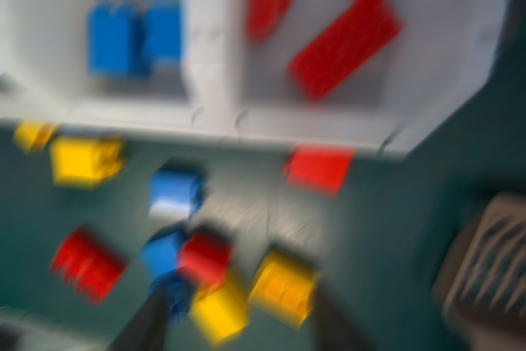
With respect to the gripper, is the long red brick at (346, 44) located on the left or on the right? Right.
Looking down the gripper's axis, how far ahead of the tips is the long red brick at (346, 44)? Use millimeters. 107 millimeters.
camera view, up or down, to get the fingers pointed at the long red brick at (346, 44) Up.
